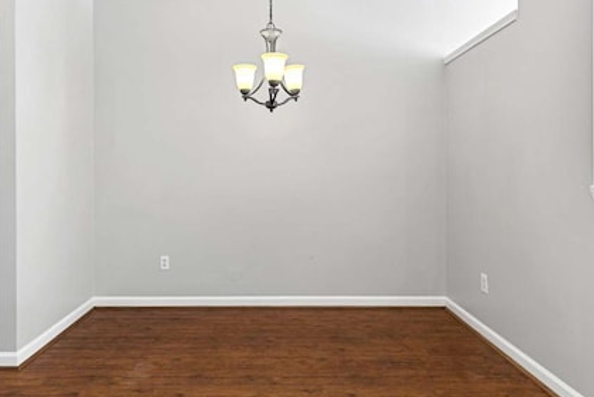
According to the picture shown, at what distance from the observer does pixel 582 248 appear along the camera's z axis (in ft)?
8.88

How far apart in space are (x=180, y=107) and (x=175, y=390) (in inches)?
102

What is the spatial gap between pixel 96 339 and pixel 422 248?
2889mm

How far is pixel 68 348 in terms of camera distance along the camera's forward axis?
3521 mm

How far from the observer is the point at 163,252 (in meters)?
4.61

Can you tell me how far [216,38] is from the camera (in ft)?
14.8

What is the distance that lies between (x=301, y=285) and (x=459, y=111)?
6.72ft

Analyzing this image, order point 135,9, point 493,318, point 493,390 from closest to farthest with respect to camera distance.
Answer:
point 493,390 → point 493,318 → point 135,9

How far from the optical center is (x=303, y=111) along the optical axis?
461 centimetres

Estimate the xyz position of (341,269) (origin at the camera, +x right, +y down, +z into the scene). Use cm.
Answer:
(39, 64, 471)

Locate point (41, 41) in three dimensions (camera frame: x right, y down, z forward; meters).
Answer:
(-1.84, -1.13, 3.44)

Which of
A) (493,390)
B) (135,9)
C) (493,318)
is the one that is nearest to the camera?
(493,390)

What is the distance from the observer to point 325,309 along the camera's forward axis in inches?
183

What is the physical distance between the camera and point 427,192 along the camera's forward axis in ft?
15.5

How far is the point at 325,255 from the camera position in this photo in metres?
4.70

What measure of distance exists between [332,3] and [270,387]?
3347 millimetres

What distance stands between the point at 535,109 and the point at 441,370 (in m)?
1.69

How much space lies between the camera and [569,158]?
2.81 meters

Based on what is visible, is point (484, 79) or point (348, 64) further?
point (348, 64)

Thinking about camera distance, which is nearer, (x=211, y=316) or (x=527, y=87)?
(x=527, y=87)

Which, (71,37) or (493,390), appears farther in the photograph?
(71,37)

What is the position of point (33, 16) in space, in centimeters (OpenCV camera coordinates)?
(-182, -126, 328)

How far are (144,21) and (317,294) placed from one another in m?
2.98
